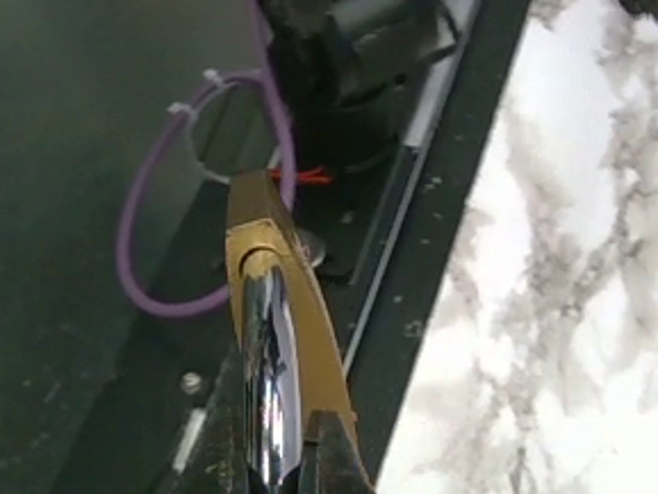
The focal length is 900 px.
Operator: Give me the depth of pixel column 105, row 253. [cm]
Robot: 54.6
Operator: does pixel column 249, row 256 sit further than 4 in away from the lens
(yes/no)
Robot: Yes
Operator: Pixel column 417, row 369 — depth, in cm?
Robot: 48.8
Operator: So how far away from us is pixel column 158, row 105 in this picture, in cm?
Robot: 61.2
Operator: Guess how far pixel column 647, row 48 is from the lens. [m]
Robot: 0.608
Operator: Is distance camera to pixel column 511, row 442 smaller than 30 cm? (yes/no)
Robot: No
